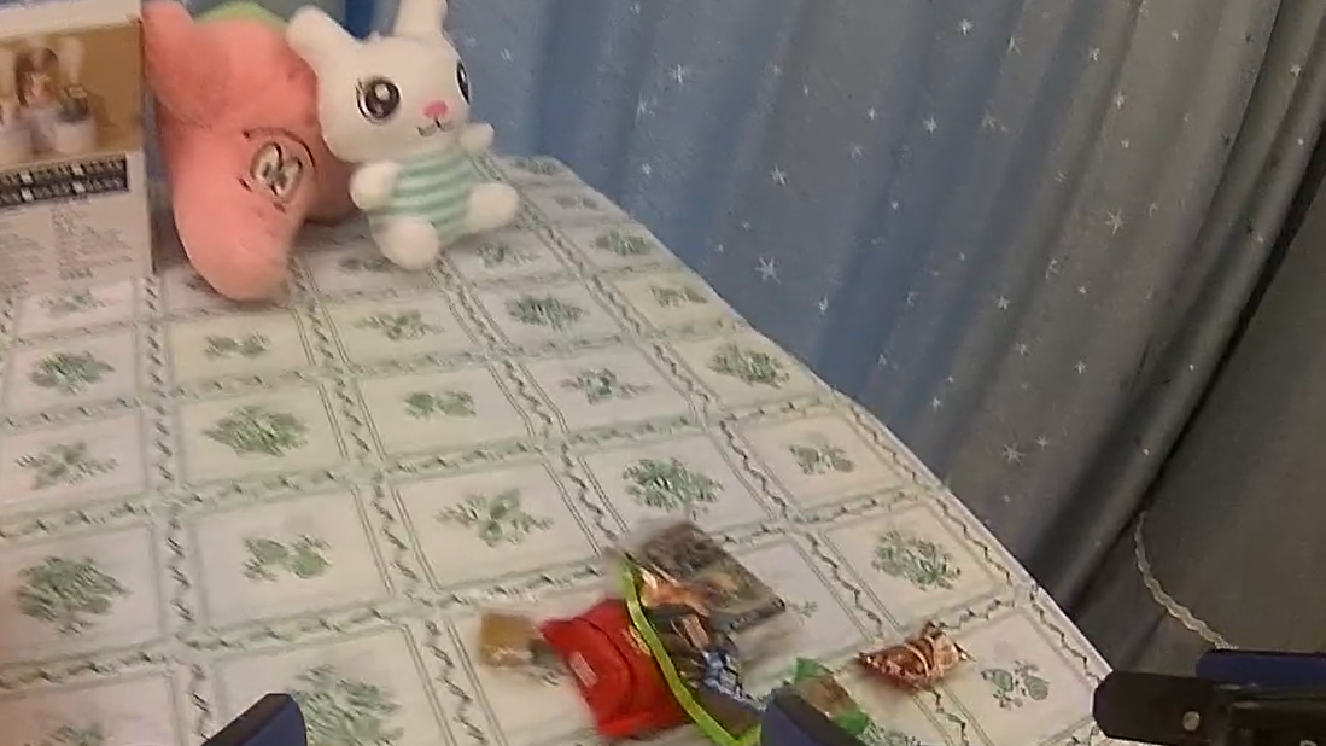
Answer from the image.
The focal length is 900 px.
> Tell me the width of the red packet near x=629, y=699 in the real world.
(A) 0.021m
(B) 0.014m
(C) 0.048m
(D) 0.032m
(D) 0.032m
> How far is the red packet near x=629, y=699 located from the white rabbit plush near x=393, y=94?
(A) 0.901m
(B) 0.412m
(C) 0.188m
(B) 0.412m
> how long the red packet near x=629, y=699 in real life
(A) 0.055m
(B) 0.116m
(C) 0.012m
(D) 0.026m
(A) 0.055m
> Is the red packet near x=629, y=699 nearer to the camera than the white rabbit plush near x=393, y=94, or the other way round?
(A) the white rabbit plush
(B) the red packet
(B) the red packet
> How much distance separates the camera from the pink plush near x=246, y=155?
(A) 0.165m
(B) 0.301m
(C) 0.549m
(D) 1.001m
(C) 0.549m
